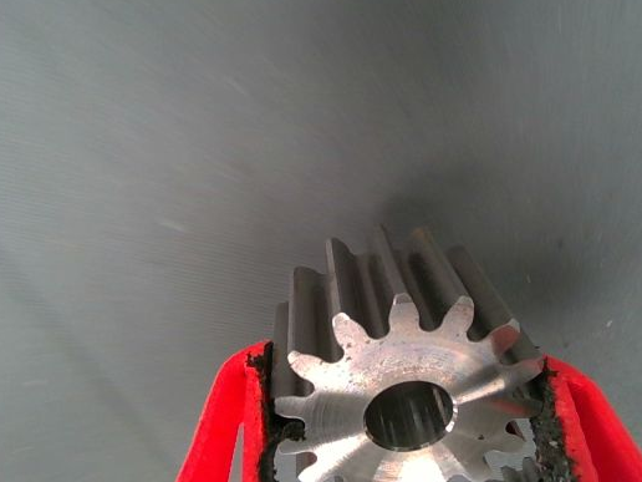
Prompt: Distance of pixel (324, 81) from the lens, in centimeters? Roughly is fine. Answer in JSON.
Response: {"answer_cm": 11}

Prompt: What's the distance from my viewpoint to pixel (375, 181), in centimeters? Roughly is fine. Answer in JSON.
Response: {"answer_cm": 12}

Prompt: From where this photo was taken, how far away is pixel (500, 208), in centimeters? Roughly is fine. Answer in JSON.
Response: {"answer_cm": 12}

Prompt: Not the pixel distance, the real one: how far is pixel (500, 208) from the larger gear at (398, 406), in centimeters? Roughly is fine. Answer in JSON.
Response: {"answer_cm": 6}

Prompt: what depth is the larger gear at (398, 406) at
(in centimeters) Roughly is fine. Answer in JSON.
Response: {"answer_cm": 9}

